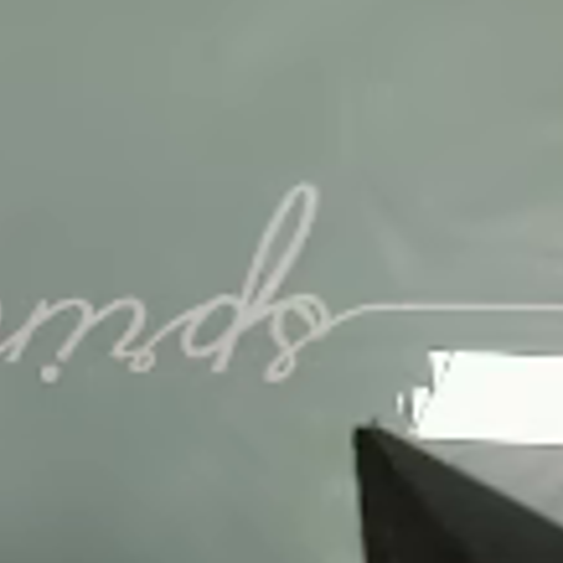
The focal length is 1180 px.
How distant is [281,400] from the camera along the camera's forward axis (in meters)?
0.265

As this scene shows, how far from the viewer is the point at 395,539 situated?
182 millimetres

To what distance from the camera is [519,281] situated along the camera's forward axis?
0.252 metres

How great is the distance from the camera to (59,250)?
246 millimetres

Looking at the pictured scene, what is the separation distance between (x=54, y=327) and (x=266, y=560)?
0.078 m

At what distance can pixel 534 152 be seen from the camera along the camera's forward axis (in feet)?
0.781

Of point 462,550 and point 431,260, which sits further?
point 431,260

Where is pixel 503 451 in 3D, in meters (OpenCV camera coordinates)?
(0.048, 0.037, 0.272)

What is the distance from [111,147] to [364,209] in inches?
2.07

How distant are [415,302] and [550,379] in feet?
0.114

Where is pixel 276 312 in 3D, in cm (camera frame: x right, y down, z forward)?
(-0.1, 0.7, 25.5)

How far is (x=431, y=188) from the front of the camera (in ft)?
0.792

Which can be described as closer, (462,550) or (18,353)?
(462,550)

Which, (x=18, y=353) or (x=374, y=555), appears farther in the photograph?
(x=18, y=353)

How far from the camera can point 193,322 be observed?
0.255 metres

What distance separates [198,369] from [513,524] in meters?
0.112

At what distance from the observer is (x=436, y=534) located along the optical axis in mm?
167

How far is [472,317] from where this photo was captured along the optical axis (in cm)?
25.6

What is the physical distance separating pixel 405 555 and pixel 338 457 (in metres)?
0.094

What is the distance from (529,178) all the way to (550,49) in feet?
0.087

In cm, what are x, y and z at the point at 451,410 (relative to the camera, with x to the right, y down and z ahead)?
(3.7, 2.8, 26.7)
